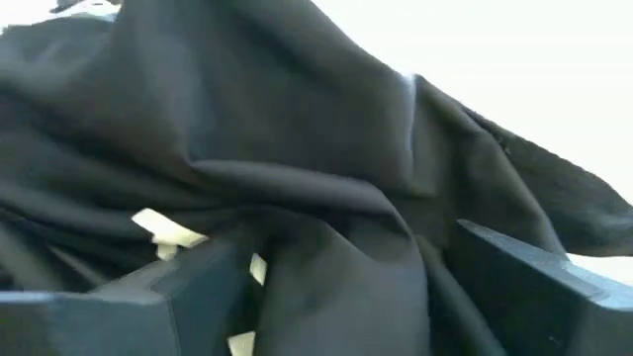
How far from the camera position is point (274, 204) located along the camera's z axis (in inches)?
4.09

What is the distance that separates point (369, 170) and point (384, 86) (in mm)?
29

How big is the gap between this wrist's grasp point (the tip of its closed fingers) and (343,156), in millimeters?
28

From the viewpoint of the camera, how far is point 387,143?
0.362 ft

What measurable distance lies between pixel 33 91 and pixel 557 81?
23.5cm

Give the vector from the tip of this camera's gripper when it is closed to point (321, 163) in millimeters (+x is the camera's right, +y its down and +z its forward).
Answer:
(-9, -25, 2)

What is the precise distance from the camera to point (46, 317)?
3.8 cm

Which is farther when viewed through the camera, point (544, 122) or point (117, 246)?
point (544, 122)

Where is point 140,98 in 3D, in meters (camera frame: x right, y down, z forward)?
(-0.054, -0.025, 0.097)

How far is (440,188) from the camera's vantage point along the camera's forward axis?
118 millimetres

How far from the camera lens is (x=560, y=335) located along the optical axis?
2.51 inches

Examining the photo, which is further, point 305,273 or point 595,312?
point 305,273

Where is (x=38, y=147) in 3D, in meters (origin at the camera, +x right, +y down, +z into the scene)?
(-0.091, -0.011, 0.103)

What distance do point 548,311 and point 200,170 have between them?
0.313 ft

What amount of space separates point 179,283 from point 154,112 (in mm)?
56

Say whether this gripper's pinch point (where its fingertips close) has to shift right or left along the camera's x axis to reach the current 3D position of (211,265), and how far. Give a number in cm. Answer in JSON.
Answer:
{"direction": "left", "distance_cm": 3.6}

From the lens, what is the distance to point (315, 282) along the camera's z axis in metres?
0.093

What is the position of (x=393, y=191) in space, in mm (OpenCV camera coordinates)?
(26, 4, 115)

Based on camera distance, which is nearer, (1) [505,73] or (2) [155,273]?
(2) [155,273]

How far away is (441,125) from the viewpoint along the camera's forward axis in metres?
0.120

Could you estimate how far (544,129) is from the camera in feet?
0.516

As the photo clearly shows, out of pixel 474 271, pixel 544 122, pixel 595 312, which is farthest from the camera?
pixel 544 122

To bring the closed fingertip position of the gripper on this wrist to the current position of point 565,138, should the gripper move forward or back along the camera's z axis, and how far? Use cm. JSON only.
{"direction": "forward", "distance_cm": 4.1}

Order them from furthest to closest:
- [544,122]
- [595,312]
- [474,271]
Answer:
[544,122]
[474,271]
[595,312]

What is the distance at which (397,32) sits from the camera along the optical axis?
0.239 m

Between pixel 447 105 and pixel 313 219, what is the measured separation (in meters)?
0.066

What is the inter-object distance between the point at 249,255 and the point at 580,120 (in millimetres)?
169
